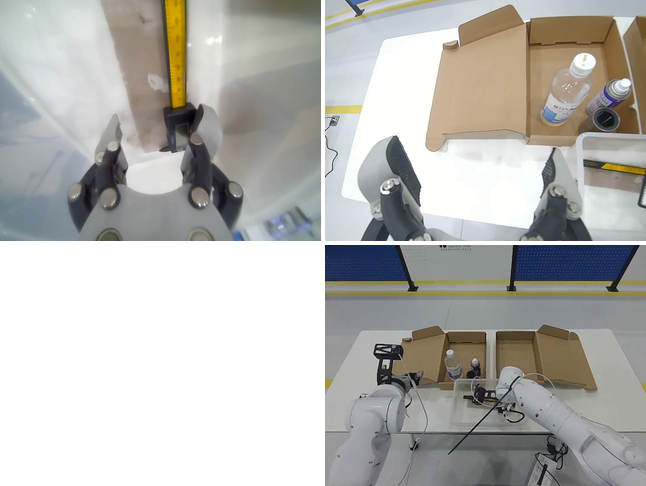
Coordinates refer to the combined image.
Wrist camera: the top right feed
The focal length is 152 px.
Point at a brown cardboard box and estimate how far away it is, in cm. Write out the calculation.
Pixel: (568, 31)
Edge pixels: (437, 79), (628, 72)
Apparent span = √((628 − 437)² + (79 − 72)²) = 191 px
Physical span ≈ 48.9 cm
Distance = focal length × physical span / apparent span = 152 × 48.9 / 191 = 38.9 cm
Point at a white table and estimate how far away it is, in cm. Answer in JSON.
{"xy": [400, 69], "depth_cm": 51.7}
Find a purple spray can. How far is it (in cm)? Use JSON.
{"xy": [607, 96], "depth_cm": 28.0}
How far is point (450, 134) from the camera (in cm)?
34.9
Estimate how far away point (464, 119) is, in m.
0.394
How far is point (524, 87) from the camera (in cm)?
34.1
